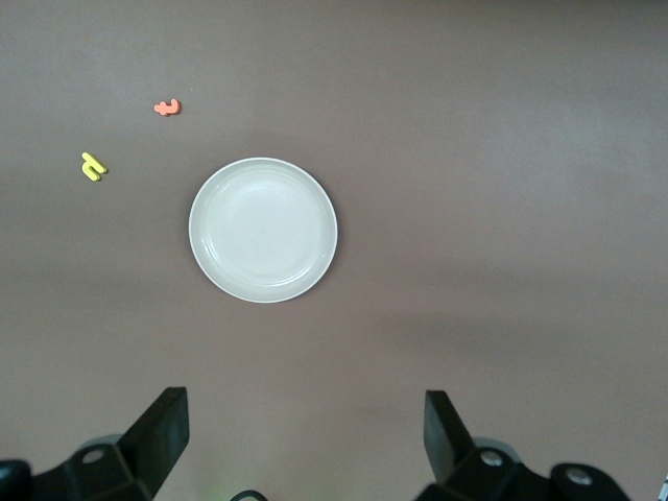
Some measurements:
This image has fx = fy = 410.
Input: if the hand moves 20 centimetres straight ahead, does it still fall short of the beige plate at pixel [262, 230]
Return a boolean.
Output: true
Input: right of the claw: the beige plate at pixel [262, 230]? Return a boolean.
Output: false
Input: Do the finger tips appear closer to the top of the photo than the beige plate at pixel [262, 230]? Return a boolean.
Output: false
